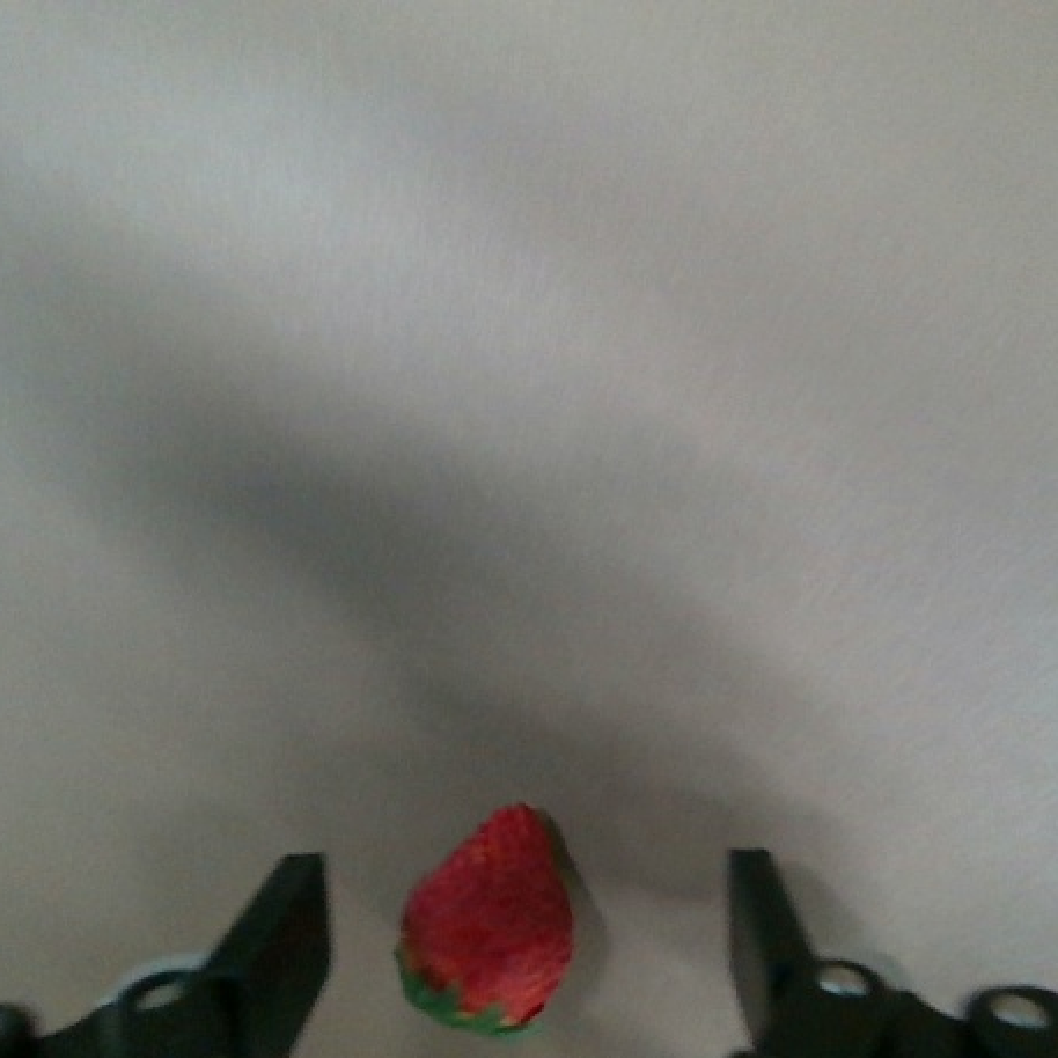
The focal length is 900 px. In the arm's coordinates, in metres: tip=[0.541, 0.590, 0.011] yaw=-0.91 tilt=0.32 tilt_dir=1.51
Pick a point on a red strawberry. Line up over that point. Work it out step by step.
Red strawberry: pixel (485, 924)
Going straight down, the gripper lands at: (527, 885)
Error right in the image: about -0.002 m
Error up in the image: about -0.003 m
Image right, in the arm's axes = (cos(yaw), sin(yaw)) = (cos(-0.91), sin(-0.91)) = (0.614, -0.790)
Image up, in the arm's axes = (-sin(yaw), cos(yaw)) = (0.790, 0.614)
Move = error right * image right + error up * image up = -0.002 * (0.614, -0.790) + (-0.003) * (0.790, 0.614) = (-0.004, 0.000) m
New position = tip + move = (0.541, 0.590) + (-0.004, 0.000) = (0.537, 0.590) m
Distance to move = sqrt((-0.004)^2 + 0.000^2) = 0.004 m
Lined up before the move (within 0.02 m)? 0.004 < 0.02, so yes
